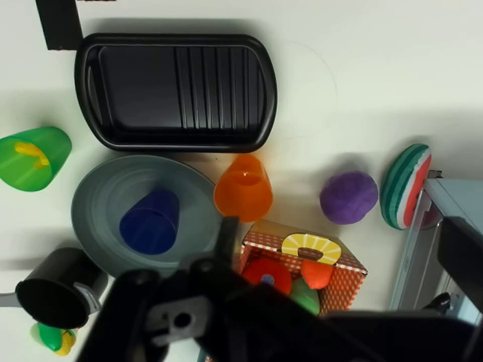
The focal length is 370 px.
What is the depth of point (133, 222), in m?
0.487
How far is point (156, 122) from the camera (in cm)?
52.0
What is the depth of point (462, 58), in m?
0.469
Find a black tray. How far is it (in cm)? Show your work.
Pixel: (145, 86)
Edge pixels: (76, 92), (276, 94)
Span in the image = √((276 − 76)² + (94 − 92)²) = 200 px
True span ≈ 25.7 cm
Depth = focal length × true span ÷ span in the image = 370 × 25.7 ÷ 200 = 47.5 cm
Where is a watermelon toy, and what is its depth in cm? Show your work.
Pixel: (402, 186)
Edge pixels: (389, 225), (415, 144)
Span in the image = √((415 − 389)² + (225 − 144)²) = 85 px
True span ≈ 12.3 cm
Depth = focal length × true span ÷ span in the image = 370 × 12.3 ÷ 85 = 53.5 cm
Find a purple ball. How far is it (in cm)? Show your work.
Pixel: (348, 197)
Edge pixels: (326, 217), (369, 175)
Span in the image = √((369 − 326)² + (217 − 175)²) = 60 px
True span ≈ 8.3 cm
Depth = focal length × true span ÷ span in the image = 370 × 8.3 ÷ 60 = 51.2 cm
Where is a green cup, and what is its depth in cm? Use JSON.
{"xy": [32, 159], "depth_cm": 51.8}
